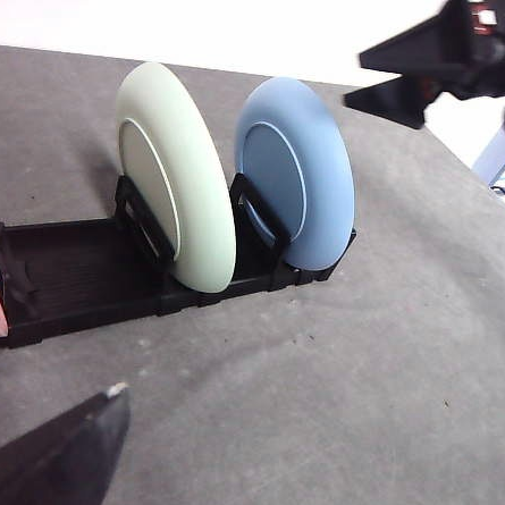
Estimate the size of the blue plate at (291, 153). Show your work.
Actual span ≈ 18.0 cm
Opposite edges: (256, 89), (342, 253)
Span in the image = √((342 - 256)² + (253 - 89)²) = 185 px
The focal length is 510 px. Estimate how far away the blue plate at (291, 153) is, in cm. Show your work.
Depth = focal length × actual span / span in the image = 510 × 18.0 / 185 = 49.6 cm
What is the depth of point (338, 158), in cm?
44.5
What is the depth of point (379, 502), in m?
0.441
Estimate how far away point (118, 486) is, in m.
0.361
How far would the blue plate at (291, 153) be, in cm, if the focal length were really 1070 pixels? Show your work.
Depth = focal length × actual span / span in the image = 1070 × 18.0 / 185 = 104.1 cm
